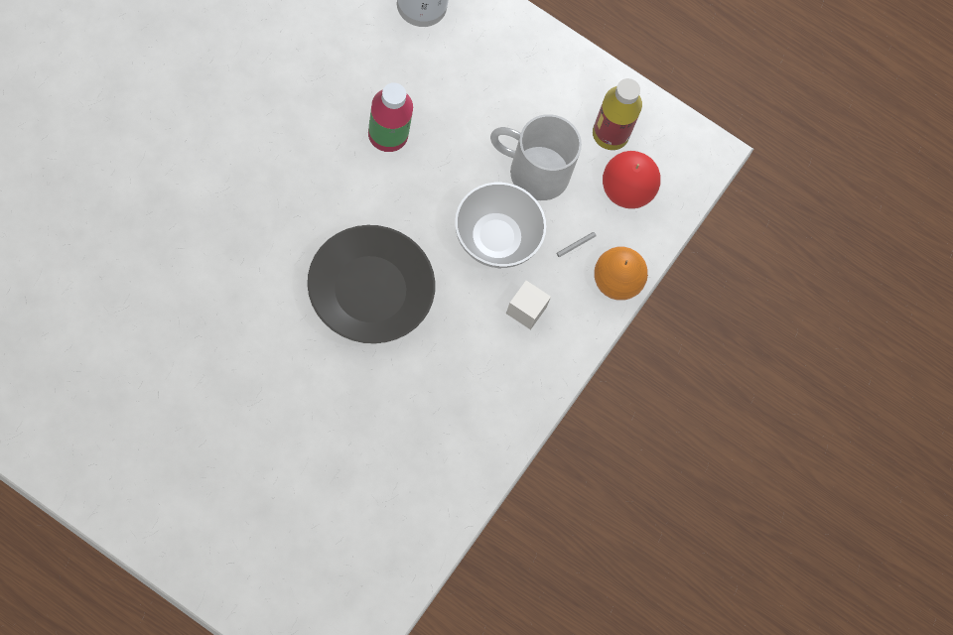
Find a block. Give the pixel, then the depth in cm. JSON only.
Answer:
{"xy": [528, 305], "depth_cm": 229.8}

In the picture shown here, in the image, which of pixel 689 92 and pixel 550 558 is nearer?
pixel 550 558

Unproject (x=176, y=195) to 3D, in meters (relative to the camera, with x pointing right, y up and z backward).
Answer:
(-0.381, 0.154, -2.338)

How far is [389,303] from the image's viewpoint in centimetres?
231.4

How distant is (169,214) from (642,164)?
1.985 feet

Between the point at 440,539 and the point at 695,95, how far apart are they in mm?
1588

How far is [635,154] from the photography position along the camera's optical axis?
7.750 ft

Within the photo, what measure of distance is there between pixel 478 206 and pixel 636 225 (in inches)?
8.23

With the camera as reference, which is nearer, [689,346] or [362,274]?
[362,274]

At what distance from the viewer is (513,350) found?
231.5 cm

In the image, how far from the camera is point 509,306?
230.5cm

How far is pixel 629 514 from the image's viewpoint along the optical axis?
324.8cm

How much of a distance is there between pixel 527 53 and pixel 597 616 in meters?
1.129

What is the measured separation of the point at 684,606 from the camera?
10.496ft

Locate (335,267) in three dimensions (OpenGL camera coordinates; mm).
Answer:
(-178, 63, -2319)

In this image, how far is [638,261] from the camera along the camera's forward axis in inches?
91.10

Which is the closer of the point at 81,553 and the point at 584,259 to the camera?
the point at 584,259

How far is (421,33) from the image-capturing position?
8.080ft
